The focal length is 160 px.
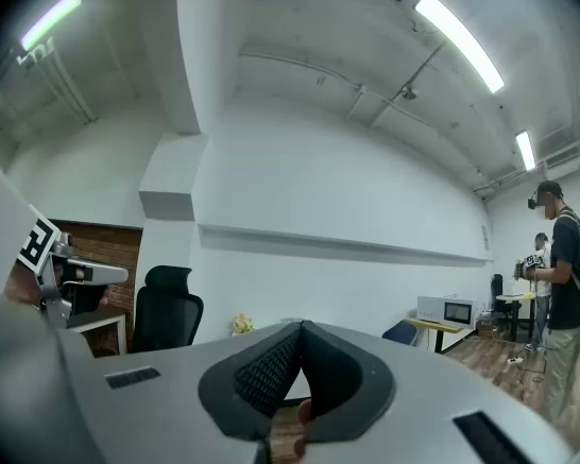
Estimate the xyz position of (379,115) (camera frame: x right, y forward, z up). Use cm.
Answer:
(102.7, 151.7, 140.0)

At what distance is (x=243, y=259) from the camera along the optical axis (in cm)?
119.2

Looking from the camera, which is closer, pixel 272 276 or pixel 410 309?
pixel 272 276

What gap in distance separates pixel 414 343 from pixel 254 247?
53.70 inches

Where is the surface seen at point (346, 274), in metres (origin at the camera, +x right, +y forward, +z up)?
(0.499, 1.324, -0.371)

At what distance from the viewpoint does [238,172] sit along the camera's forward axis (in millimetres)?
1191

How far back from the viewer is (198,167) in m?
0.954

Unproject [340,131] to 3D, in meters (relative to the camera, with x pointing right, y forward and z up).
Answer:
(0.535, 1.565, 1.113)

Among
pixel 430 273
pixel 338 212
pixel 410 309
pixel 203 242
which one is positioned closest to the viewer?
pixel 203 242

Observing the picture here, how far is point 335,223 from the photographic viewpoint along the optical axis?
124.5 centimetres

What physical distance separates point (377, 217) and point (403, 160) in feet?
3.486

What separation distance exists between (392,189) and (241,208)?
4.945 ft

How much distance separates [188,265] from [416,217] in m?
2.180

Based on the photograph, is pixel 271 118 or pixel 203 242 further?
pixel 271 118

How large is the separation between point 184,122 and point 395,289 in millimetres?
2328

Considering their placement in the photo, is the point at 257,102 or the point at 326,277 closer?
the point at 326,277

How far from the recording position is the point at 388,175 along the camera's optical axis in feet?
5.082

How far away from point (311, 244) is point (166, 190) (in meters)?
1.127

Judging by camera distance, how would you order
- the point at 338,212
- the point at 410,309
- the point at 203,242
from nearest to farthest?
the point at 203,242 → the point at 338,212 → the point at 410,309

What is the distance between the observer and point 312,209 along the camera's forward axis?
48.63 inches

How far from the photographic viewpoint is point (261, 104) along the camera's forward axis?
1.439 meters

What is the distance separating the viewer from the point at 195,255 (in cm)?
104.2

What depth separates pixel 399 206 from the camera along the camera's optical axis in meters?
1.468
